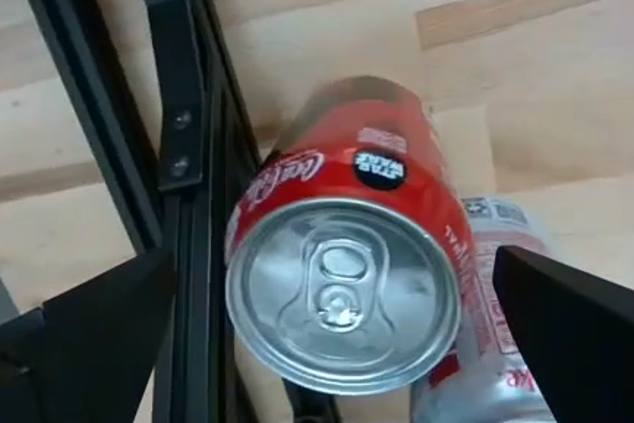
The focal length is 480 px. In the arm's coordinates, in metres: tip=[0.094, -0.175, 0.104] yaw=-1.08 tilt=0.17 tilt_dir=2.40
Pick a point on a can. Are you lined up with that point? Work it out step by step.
Can: pixel (349, 236)
Spot straight below the gripper: (339, 269)
Error right in the image ≈ 0.002 m
Error up in the image ≈ 0.009 m
Image right, in the arm's axes = (cos(yaw), sin(yaw)) = (cos(-1.08), sin(-1.08)) = (0.471, -0.882)
Image up, in the arm's axes = (-sin(yaw), cos(yaw)) = (0.882, 0.471)
Move = error right · image right + error up · image up = 0.002 · (0.471, -0.882) + 0.009 · (0.882, 0.471) = (0.009, 0.002) m
New position = tip + move = (0.094, -0.175) + (0.009, 0.002) = (0.103, -0.173) m
Distance to move = √(0.009² + 0.002²) = 0.009 m
Lined up (within 0.02 m)? 0.009 < 0.02, so yes
